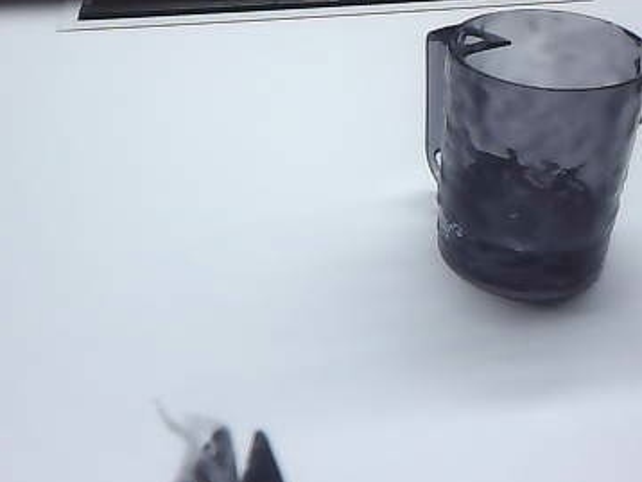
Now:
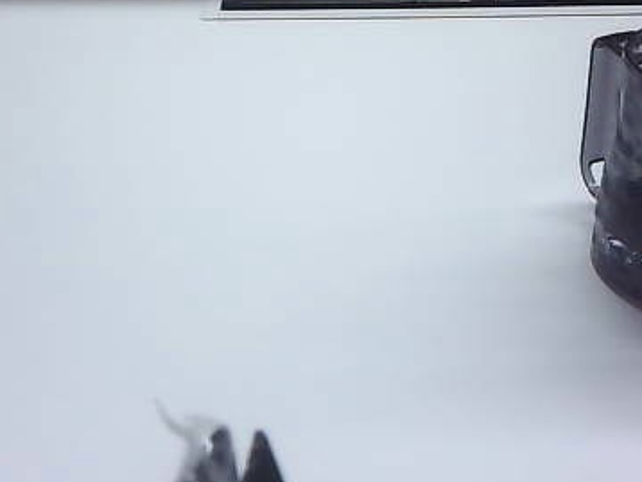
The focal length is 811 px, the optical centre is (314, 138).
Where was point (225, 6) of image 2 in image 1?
[82, 16]
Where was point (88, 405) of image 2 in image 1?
out of view
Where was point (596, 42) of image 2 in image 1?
[429, 36]
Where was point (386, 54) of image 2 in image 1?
[248, 57]
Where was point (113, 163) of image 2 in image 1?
out of view
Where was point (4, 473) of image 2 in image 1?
out of view
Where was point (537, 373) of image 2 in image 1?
[385, 360]
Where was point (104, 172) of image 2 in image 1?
out of view
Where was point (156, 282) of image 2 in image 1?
[4, 305]
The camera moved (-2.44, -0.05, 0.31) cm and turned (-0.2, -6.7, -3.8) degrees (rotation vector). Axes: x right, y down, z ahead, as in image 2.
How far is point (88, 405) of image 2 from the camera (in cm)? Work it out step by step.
Match in image 1: out of view, so can't triangulate
Depth ≈ 28.8 cm
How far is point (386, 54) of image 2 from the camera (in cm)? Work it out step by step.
Match in image 1: (248, 57)
Lens distortion: small
Corrected for the turn = (248, 57) rotated by (0.2, 6.7, 3.8) degrees = (349, 53)
Disparity in x = 349 - 386 = -37 px
Pixels from centre = 349 - 314 = 35 px
Depth = (focal length * move right - pixels from centre * move ahead) / disparity = (811 * (-2.44) - 35 * 0.31) / (-37) = (-1978.84 - 10.85) / (-37) = -1989.69 / (-37) = 53.8 cm
